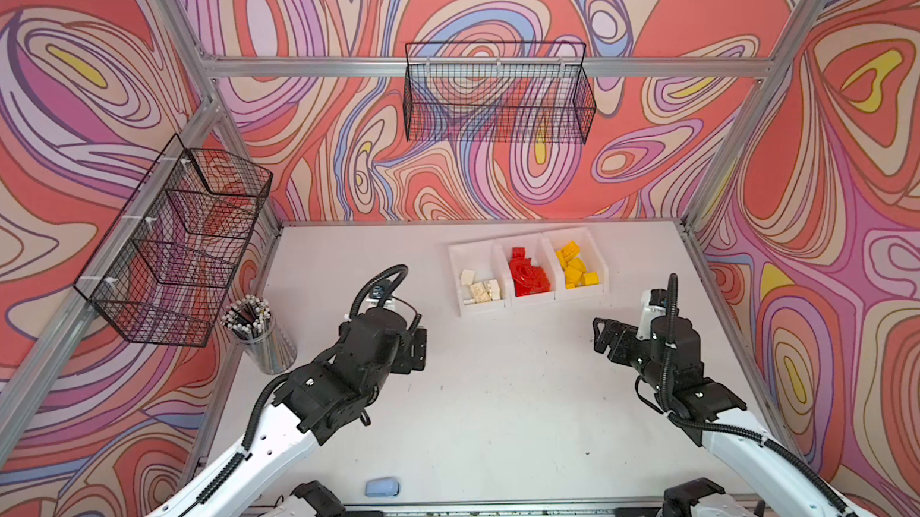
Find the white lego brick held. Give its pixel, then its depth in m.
(479, 292), 1.068 m
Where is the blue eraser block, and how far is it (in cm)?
(374, 486), 78.3 cm
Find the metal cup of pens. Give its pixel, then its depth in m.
(249, 319), 0.854 m
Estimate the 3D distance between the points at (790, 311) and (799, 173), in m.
0.28
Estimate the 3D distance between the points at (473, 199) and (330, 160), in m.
0.40
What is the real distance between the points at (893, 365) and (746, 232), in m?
0.44
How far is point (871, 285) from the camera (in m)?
0.71
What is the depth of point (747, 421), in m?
0.55
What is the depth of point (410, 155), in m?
1.13
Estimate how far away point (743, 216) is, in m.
1.05
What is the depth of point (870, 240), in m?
0.72
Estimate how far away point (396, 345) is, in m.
0.57
